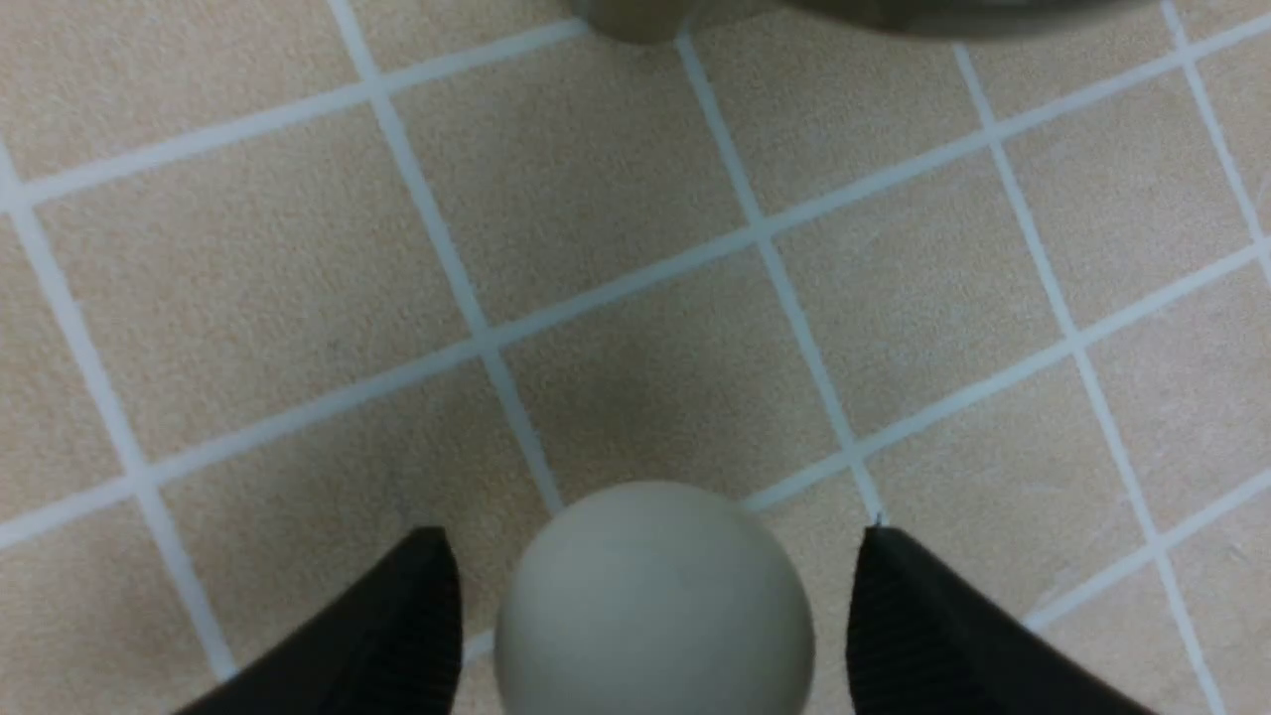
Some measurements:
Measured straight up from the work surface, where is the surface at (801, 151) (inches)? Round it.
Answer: 0 inches.
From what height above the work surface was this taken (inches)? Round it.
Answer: 5 inches.
